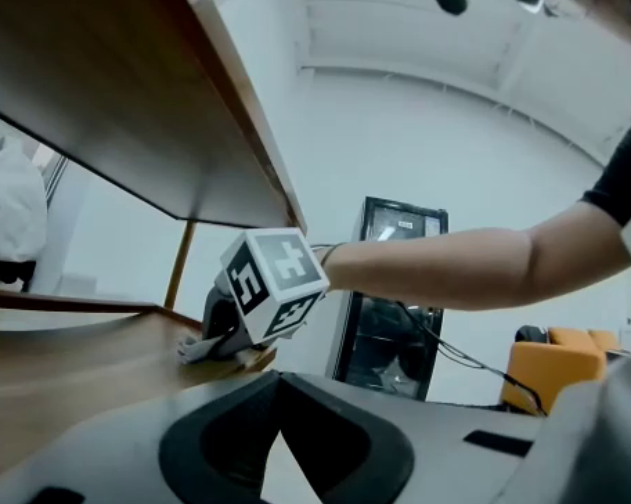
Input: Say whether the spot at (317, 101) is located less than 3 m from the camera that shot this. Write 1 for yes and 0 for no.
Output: 1
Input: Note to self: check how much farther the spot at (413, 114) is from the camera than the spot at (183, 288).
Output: 0.82 m farther.
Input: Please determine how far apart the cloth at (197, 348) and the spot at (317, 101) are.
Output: Best guess: 1.92 m.
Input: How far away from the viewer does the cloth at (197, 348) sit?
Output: The cloth at (197, 348) sits about 0.21 m away.
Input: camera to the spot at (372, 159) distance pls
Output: 1.38 m or so.
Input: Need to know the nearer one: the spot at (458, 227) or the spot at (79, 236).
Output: The spot at (79, 236) sits closer.
